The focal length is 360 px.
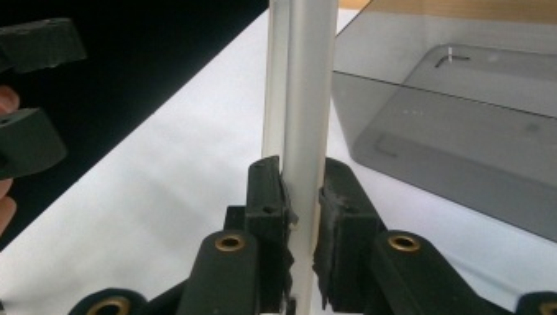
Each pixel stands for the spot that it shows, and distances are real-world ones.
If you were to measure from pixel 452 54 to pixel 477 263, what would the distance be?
0.21m

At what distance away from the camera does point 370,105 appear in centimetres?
23.2

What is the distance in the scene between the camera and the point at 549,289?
202mm

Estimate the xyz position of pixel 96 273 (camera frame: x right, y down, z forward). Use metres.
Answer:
(-0.169, 0.107, 0.318)

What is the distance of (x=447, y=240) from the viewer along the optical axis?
0.24m

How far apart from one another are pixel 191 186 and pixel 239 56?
0.699 ft

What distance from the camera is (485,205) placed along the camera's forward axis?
0.23m

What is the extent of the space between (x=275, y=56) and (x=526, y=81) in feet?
0.79

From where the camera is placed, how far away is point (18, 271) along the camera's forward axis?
1.159 ft

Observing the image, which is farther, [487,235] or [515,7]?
[515,7]

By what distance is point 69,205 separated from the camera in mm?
396

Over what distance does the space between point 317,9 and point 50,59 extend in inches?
7.90

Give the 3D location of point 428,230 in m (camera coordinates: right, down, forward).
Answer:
(0.101, 0.050, 0.245)

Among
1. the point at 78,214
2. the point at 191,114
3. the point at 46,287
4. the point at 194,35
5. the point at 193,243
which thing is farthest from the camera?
the point at 194,35

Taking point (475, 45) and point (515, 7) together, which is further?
point (475, 45)

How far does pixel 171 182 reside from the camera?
363mm

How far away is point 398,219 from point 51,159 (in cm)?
21.7

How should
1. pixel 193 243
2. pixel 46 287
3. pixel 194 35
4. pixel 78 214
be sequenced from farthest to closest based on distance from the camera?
pixel 194 35
pixel 78 214
pixel 46 287
pixel 193 243

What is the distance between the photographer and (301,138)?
7.0cm

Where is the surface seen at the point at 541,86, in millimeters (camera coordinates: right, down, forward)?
(206, -56, 292)

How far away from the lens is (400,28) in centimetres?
30.9

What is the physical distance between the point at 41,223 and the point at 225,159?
234 mm

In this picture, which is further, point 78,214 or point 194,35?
point 194,35
